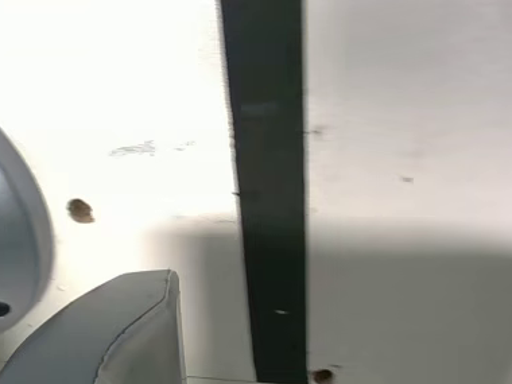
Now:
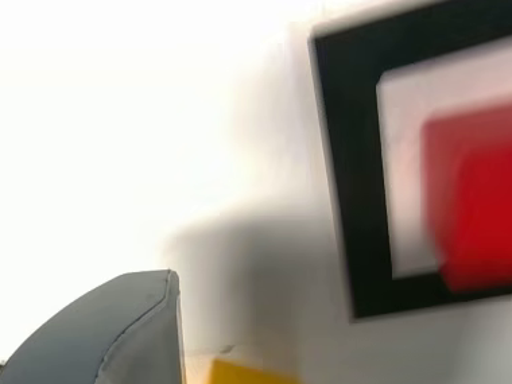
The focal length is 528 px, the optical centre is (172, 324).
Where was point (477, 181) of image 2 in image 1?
out of view
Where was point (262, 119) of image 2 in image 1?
out of view
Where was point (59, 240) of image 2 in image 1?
out of view
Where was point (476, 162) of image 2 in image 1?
out of view
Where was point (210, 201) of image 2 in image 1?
out of view
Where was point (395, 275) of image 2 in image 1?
out of view
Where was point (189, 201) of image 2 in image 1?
out of view
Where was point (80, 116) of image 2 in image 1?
out of view
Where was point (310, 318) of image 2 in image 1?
out of view
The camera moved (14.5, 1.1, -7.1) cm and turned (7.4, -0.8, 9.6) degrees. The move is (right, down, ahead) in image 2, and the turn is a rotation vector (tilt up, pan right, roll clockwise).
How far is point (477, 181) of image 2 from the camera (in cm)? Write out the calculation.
In image 1: out of view, so can't triangulate
Depth by eye ≈ 13.4 cm
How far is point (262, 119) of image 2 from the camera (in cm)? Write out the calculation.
In image 1: out of view, so can't triangulate
Depth by eye ≈ 17.3 cm
